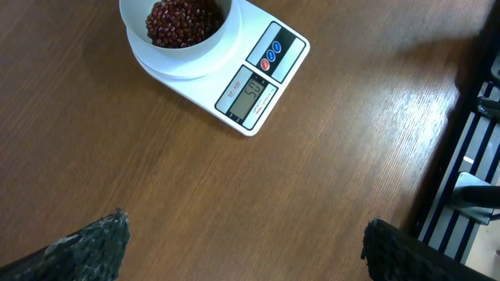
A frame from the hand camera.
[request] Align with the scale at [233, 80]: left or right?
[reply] Left, no doubt.
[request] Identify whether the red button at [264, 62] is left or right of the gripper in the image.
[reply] Hmm, right.
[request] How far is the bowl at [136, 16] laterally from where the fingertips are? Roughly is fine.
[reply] Just about 13 cm left.
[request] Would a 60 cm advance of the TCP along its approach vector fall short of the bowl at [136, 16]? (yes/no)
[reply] no
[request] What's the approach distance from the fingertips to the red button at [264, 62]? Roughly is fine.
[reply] About 27 cm along the axis.
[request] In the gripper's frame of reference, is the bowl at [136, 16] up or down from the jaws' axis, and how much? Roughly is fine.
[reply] It's 7 cm up in the gripper's frame.
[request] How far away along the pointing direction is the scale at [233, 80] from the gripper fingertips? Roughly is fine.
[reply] 25 cm more.
